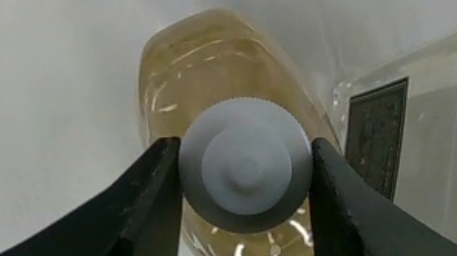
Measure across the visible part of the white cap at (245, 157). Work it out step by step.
Actual size ≈ 3.0 cm
Edges: (245, 97), (245, 232)
Size in the image = 232 - 97 = 135 px
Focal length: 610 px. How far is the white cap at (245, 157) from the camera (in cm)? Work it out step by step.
Depth = focal length × actual size / size in the image = 610 × 3.0 / 135 = 13.6 cm
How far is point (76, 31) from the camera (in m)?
0.309
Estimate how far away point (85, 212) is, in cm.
9.8
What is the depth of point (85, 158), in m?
0.302
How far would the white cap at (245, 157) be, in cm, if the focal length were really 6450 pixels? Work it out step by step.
Depth = focal length × actual size / size in the image = 6450 × 3.0 / 135 = 143.3 cm
